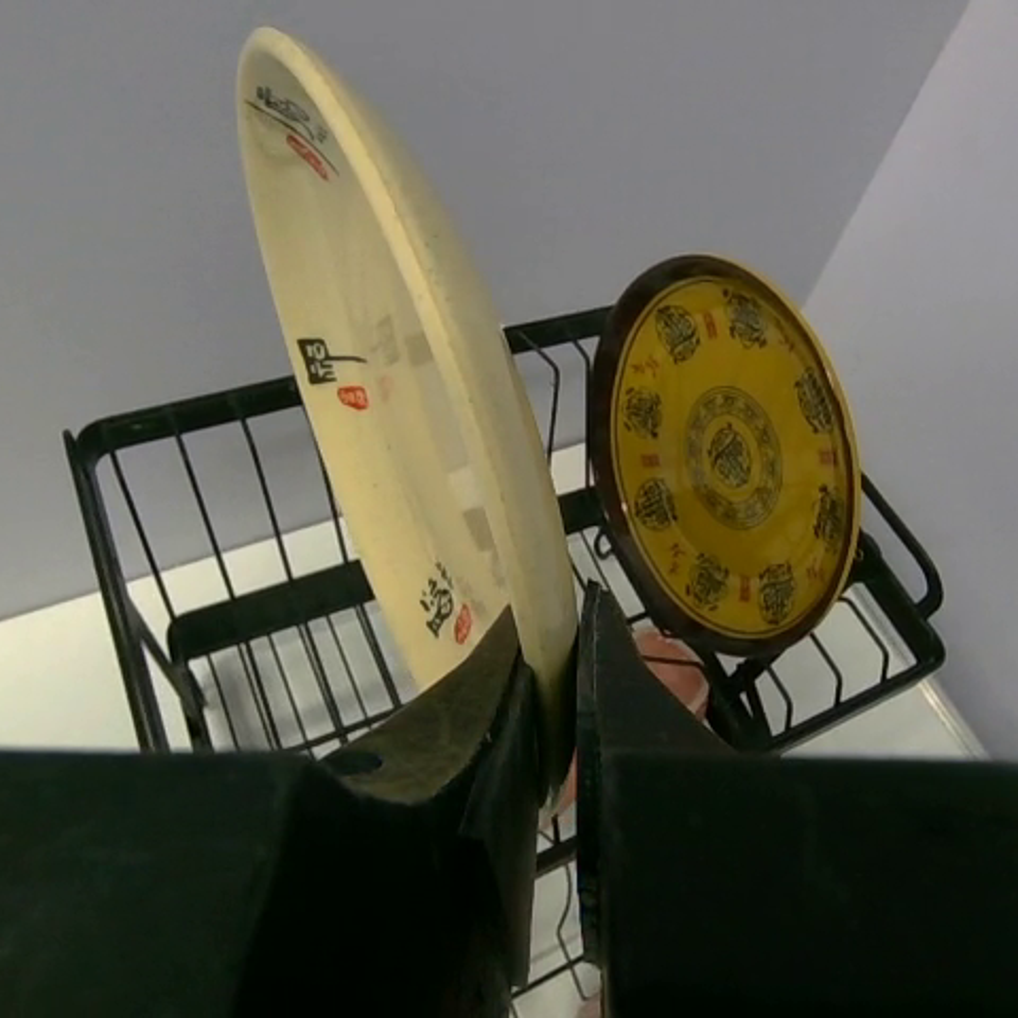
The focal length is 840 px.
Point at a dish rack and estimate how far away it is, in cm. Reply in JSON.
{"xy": [253, 645], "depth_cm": 50.7}
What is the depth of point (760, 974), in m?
0.029
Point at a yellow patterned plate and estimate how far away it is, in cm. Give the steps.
Pixel: (726, 457)
Edge pixels: (670, 259), (777, 650)
Span in pixels = √((777 − 670)² + (650 − 259)²) = 405 px
Actual span ≈ 14.7 cm
Distance = focal length × actual span ÷ span in pixels = 840 × 14.7 ÷ 405 = 30.5 cm
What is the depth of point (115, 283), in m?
0.353
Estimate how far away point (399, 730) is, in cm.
8.4
